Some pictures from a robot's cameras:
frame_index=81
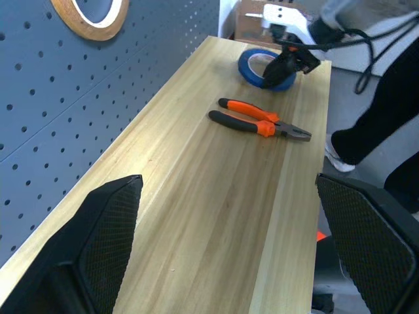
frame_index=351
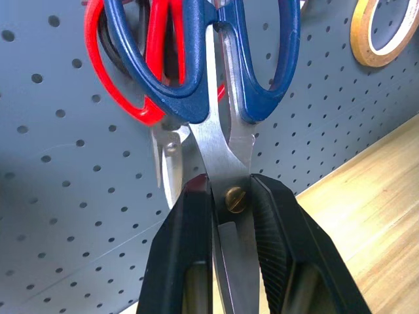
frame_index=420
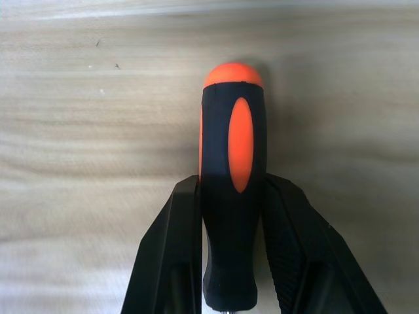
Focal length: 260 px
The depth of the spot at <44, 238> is 11.1 centimeters.
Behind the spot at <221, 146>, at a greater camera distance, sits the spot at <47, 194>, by 2.9 centimeters.
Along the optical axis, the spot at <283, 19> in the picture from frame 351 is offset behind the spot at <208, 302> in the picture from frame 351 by 4.1 centimeters.
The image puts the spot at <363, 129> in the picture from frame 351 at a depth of 38.2 centimeters.
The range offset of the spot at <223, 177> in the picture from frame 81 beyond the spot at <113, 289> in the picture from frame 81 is 27.6 centimeters.
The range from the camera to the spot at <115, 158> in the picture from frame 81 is 35.6 centimeters.
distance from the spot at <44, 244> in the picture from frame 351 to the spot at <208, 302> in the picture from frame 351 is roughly 20.1 centimeters
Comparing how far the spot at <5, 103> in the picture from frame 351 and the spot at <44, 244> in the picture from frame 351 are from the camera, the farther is the spot at <44, 244> in the picture from frame 351.
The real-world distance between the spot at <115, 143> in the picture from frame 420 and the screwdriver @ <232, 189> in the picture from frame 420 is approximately 6.0 centimeters.
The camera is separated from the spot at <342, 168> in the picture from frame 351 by 38.5 centimeters.
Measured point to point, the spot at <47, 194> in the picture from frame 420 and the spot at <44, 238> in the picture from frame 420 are 1.9 centimeters apart.
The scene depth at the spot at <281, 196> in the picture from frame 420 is 7.7 centimeters.
